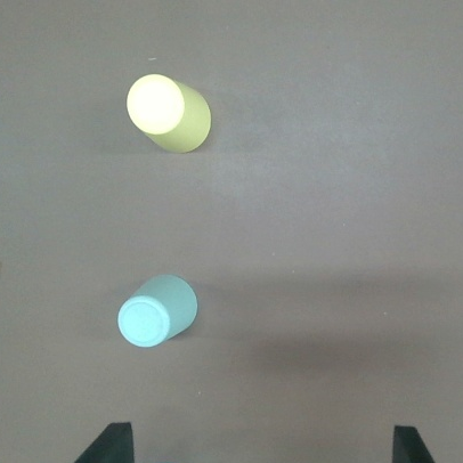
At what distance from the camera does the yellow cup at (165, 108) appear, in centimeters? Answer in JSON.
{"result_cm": 42.8}

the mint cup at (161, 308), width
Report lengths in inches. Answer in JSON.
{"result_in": 2.5}

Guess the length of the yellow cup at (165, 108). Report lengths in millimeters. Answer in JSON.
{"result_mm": 100}

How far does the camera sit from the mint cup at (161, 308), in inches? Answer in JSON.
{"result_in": 18.2}

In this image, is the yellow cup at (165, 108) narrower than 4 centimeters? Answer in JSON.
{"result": false}

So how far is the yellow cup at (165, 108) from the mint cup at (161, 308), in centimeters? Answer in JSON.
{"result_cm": 20.1}

